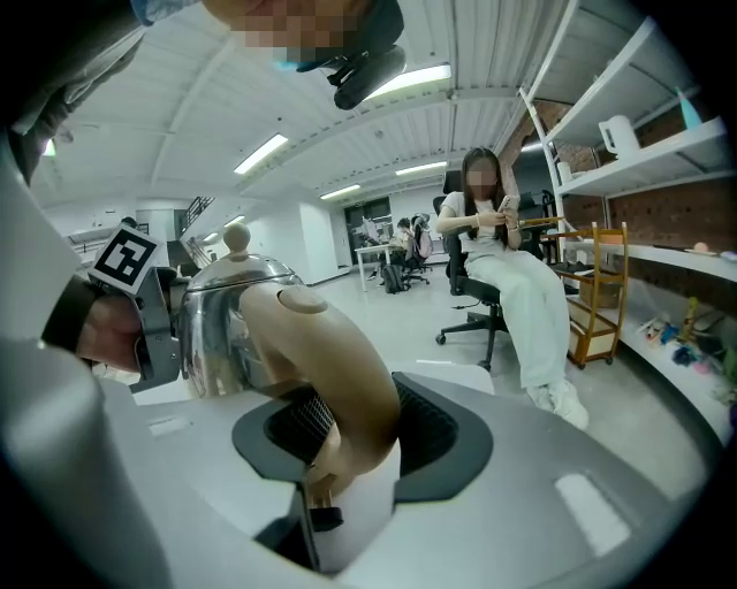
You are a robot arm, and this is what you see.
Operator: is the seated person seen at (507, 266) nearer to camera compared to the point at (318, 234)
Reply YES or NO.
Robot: YES
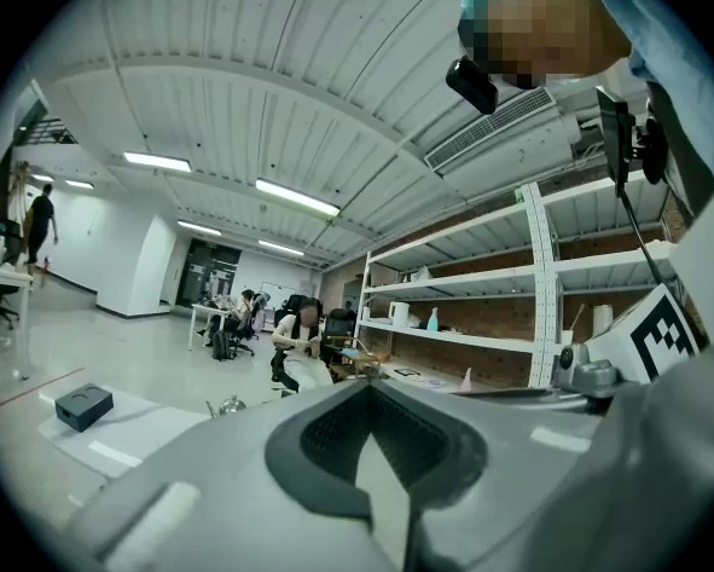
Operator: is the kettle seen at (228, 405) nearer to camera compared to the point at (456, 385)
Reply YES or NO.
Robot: YES
